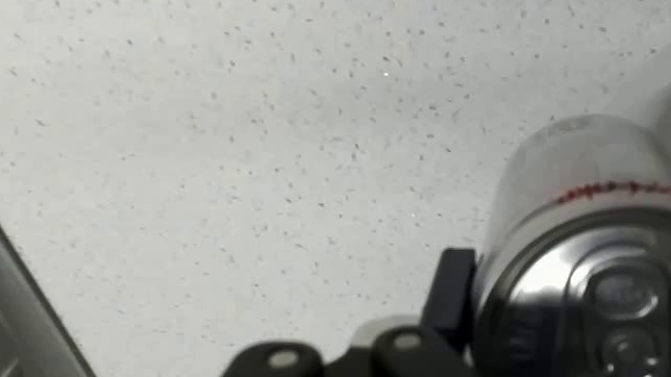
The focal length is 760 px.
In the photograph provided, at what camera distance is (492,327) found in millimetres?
130

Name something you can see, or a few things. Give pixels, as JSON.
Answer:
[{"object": "can", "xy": [606, 159]}]

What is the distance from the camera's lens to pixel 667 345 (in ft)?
0.402

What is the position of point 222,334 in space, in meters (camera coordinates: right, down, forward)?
(-0.068, 0.091, 0.487)

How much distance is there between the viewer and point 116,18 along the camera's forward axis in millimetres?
381

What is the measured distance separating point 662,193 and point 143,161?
1.108ft

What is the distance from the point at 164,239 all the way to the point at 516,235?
346 millimetres

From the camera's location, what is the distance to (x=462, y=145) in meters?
0.369

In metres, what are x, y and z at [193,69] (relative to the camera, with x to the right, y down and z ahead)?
(-0.066, -0.057, 0.386)

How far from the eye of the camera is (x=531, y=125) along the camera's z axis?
35.3 cm

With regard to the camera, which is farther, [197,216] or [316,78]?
[197,216]

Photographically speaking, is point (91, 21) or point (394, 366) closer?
point (394, 366)

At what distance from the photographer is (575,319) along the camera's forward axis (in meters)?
0.125

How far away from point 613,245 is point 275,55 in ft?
0.881

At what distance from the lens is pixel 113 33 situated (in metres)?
0.387

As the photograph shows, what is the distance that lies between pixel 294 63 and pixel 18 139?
0.541ft

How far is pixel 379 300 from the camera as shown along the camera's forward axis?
438 mm

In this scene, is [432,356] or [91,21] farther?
[91,21]
